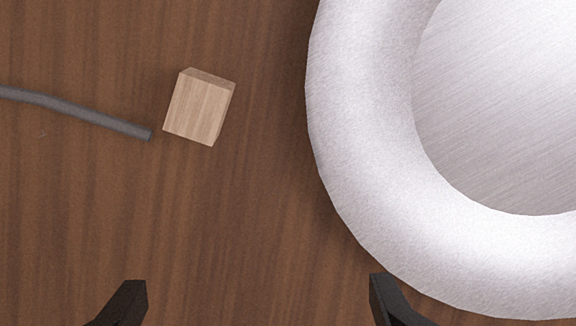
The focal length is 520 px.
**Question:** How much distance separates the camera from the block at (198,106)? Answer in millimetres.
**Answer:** About 197 millimetres.

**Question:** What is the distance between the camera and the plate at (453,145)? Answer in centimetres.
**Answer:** Close to 22.2 centimetres.

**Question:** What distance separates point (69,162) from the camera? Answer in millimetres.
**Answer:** I'd say 227 millimetres.

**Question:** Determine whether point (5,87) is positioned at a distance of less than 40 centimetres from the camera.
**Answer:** Yes.

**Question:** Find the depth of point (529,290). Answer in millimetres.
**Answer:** That's 229 millimetres.

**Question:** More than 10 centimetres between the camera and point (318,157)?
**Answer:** Yes.

